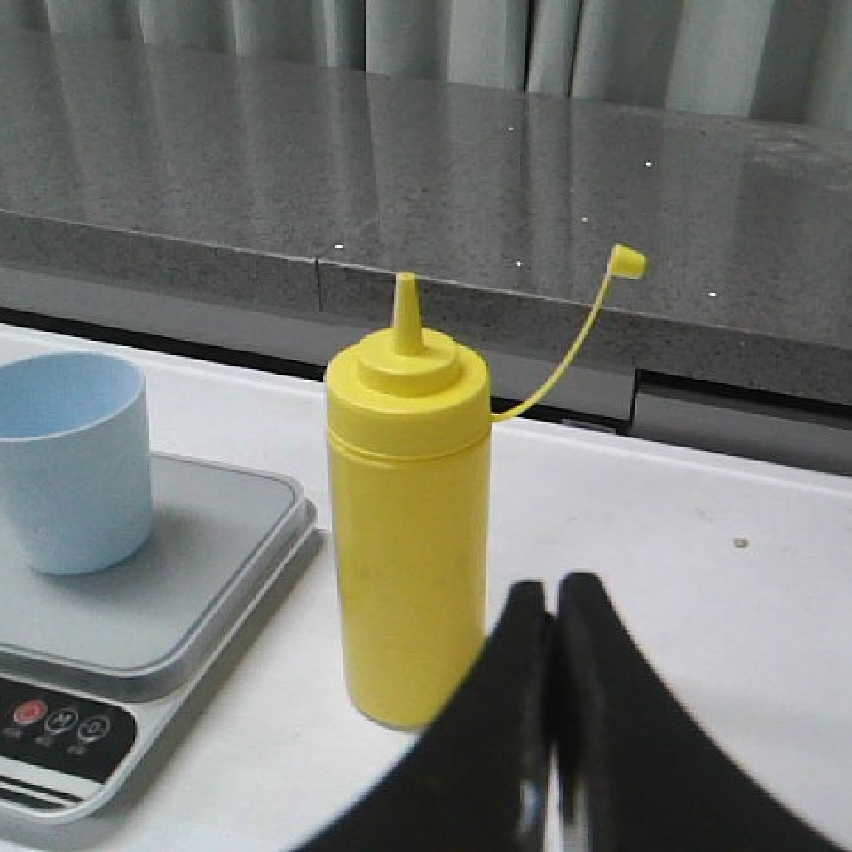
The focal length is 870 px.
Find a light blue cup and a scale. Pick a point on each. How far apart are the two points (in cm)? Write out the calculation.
Light blue cup: at (71, 492), depth ~ 36.7 cm
Scale: at (100, 655), depth ~ 36.3 cm
Offset across the image ~ 6.8 cm
Depth offset = 36.7 - 36.3 = 0.4 cm
Straight-line distance = sqrt(offset across the image**2 + depth offset**2) = sqrt(6.8**2 + 0.4**2) = 6.8 cm
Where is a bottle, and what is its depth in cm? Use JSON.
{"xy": [410, 418], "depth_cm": 30.4}
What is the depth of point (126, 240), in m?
0.619
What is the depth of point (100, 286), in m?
0.656
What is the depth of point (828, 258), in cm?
65.9
